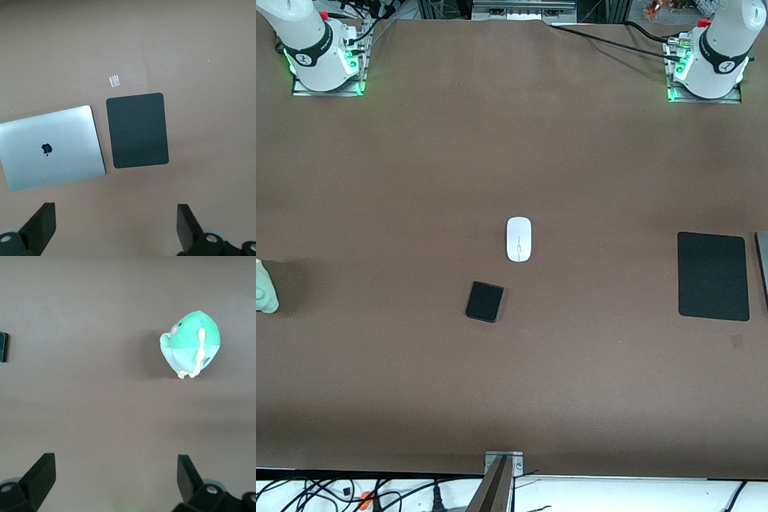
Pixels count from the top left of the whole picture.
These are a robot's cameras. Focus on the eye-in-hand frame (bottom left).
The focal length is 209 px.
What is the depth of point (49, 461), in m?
0.139
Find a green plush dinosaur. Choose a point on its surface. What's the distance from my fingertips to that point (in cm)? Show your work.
Where the fingertips would meet: pixel (118, 459), depth ≈ 16.4 cm
Green plush dinosaur: pixel (192, 344), depth ≈ 41.7 cm
Ahead = object depth − fingertip depth = 41.7 − 16.4 = 25.3 cm
Right of the fingertips ≈ 13.3 cm
Down from the fingertips ≈ -13.9 cm
Distance = √(ahead² + right² + down²) = √(25.3² + 13.3² + (-13.9)²) = 31.8 cm
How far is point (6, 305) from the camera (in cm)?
58.7
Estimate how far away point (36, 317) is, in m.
0.590
